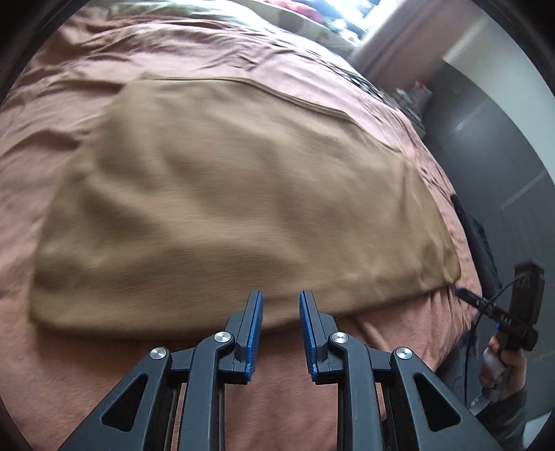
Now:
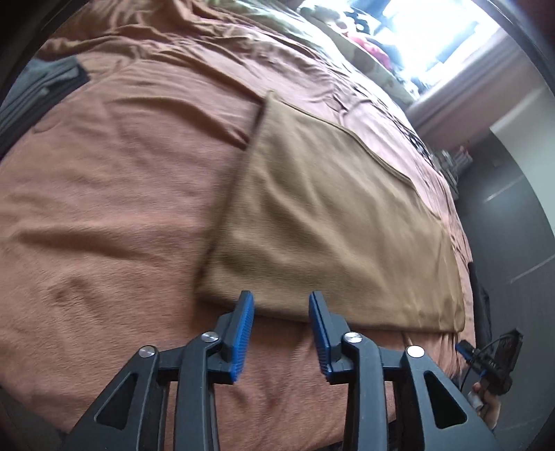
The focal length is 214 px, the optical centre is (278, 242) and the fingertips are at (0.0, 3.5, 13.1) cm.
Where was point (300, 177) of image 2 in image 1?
[138, 149]
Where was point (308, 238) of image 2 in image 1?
[131, 223]
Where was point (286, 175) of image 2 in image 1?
[115, 156]
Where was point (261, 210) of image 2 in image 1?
[76, 210]
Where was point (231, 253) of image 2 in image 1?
[41, 271]
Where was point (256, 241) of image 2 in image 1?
[66, 249]
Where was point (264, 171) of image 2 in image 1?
[89, 164]
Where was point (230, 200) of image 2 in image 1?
[50, 212]
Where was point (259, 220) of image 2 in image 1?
[73, 223]
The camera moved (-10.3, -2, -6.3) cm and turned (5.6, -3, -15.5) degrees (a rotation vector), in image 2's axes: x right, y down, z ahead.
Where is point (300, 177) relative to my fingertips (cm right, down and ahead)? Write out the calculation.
Match in image 1: (138, 149)
Lens distortion: too large to triangulate
Depth ≈ 20.7 cm
Right of the camera ≈ 2.3 cm
Down from the camera ≈ -6.5 cm
Offset = (right, down, depth) − fingertips = (2.3, -6.5, 20.7) − (0.0, 3.5, 13.1) = (2.3, -10.0, 7.6) cm
Would closing now pinch that exact spot? no
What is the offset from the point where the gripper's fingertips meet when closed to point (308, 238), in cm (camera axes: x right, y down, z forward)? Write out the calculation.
Match in image 1: (131, 223)
Lens distortion: too large to triangulate
Depth ≈ 18.0 cm
Right of the camera = (x − centre x) × depth ÷ focal length = (308 − 278) × 18.0 ÷ 214 = 2.5 cm
Down from the camera = (y − centre y) × depth ÷ focal length = (238 − 242) × 18.0 ÷ 214 = -0.3 cm
Offset = (right, down, depth) − fingertips = (2.5, -0.3, 18.0) − (0.0, 3.5, 13.1) = (2.5, -3.8, 4.9) cm
Would closing now pinch that exact spot? no
